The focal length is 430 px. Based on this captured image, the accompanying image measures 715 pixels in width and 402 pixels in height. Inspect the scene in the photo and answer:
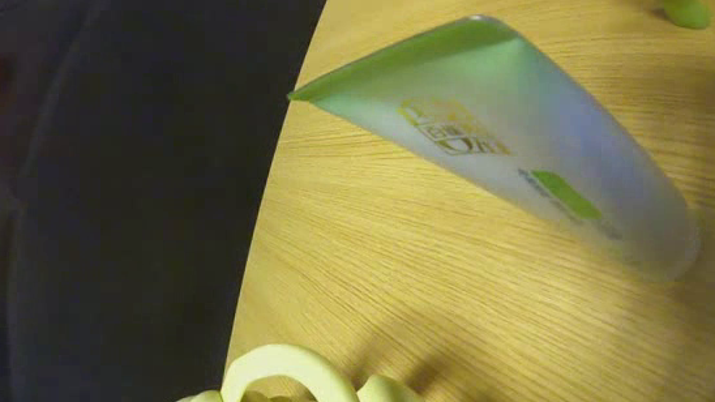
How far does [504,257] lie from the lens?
0.872 ft

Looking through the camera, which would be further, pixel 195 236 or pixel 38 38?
pixel 195 236

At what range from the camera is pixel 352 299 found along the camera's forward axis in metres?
0.389

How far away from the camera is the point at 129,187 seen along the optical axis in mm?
480

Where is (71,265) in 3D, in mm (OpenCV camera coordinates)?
(-361, 71, 434)

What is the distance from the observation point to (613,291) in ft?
0.646

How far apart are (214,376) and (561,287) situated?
0.572m

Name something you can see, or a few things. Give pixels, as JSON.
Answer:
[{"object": "wide tube", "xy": [527, 148]}, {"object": "wooden table", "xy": [669, 372]}]

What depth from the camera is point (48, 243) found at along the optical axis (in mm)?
414

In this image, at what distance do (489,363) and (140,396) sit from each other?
535 millimetres

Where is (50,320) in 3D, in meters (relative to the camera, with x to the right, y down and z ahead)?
(-0.400, 0.150, 0.414)

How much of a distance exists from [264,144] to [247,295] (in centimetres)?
25.5

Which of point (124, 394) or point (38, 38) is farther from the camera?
point (124, 394)

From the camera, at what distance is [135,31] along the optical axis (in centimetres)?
44.8

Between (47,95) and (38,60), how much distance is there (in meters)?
0.058

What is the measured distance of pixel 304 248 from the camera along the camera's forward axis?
479 millimetres

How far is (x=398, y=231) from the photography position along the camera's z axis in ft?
1.183
